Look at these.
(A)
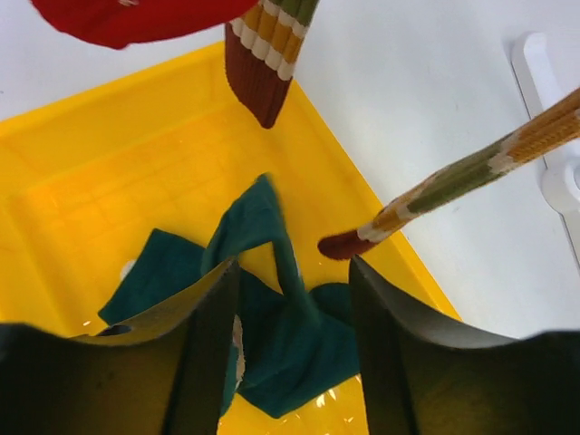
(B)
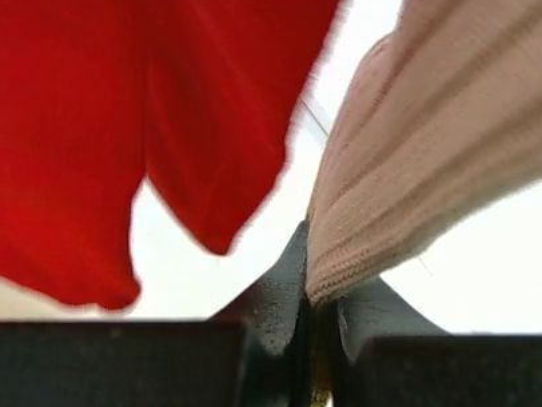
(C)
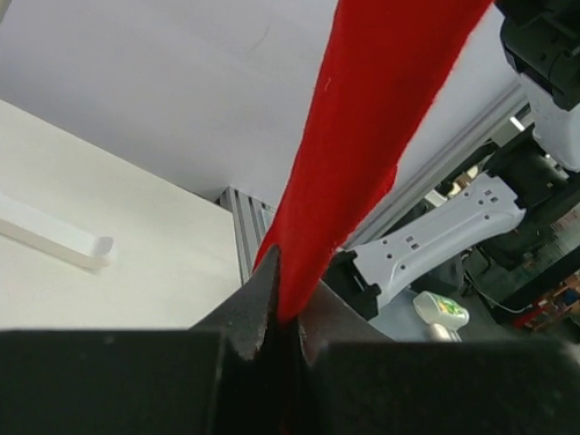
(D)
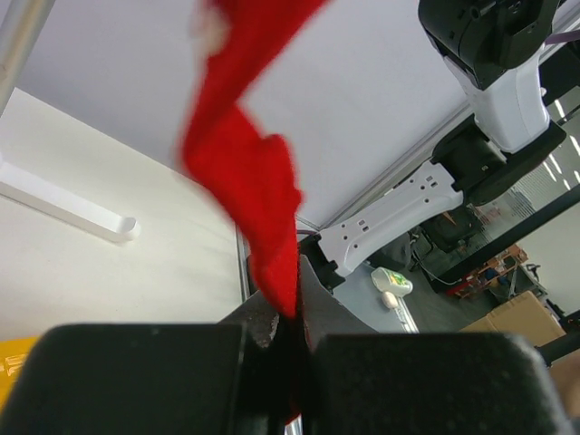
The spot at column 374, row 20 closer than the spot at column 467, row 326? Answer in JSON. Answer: {"estimate": true}
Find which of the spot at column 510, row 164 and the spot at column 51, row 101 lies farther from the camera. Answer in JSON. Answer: {"estimate": "spot at column 51, row 101"}
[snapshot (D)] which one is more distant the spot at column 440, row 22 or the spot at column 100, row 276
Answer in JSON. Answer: {"estimate": "spot at column 100, row 276"}
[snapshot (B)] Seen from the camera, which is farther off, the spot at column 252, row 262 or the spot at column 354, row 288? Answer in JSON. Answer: {"estimate": "spot at column 252, row 262"}
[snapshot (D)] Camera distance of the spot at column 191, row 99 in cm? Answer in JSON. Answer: {"estimate_cm": 62.7}
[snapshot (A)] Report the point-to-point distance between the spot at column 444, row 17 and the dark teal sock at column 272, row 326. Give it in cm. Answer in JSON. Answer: {"estimate_cm": 40.6}
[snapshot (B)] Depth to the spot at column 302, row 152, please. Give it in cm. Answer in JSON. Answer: {"estimate_cm": 39.5}
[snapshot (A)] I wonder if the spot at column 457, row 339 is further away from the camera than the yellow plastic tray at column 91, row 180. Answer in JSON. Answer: {"estimate": false}
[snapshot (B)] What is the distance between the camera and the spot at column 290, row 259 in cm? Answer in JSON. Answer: {"estimate_cm": 11.4}
